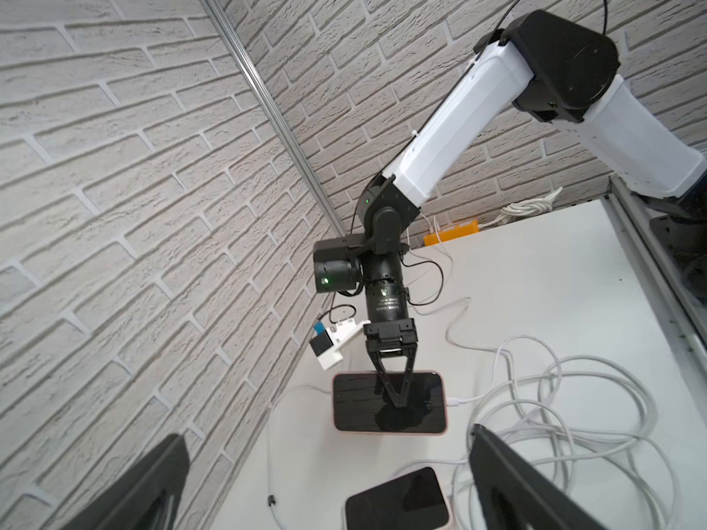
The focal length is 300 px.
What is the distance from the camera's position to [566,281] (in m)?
0.574

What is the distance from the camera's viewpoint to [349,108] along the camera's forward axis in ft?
2.726

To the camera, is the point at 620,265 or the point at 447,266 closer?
the point at 620,265

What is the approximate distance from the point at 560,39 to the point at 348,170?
65.3 cm

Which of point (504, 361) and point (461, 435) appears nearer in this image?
point (461, 435)

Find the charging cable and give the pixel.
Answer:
(457,403)

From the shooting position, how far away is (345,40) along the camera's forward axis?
0.743 metres

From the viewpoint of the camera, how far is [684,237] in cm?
49.9

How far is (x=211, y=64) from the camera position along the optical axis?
2.396ft

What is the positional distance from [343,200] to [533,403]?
2.441ft

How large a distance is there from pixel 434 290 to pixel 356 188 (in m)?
0.412

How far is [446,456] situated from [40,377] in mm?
595

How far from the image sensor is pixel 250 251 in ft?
2.392

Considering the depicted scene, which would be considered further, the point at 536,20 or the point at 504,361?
the point at 504,361

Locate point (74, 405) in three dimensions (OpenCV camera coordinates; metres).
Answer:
(-0.422, 0.199, 0.415)

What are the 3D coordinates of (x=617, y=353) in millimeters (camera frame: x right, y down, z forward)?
(368, 116, 442)

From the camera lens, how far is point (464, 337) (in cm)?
58.0

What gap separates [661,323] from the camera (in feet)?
1.468
